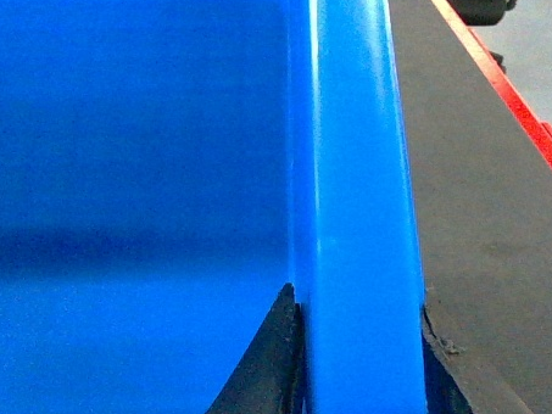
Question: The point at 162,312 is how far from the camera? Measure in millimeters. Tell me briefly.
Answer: 226 mm, roughly.

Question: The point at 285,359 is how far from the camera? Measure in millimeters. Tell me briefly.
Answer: 74 mm, roughly.

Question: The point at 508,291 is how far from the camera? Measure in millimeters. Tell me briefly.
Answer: 398 mm, roughly.

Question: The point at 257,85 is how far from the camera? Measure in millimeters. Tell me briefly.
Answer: 260 mm, roughly.

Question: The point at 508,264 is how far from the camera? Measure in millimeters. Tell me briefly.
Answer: 420 mm, roughly.

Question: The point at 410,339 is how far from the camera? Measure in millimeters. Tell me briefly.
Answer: 70 mm, roughly.

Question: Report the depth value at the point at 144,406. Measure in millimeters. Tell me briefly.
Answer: 214 mm or so.

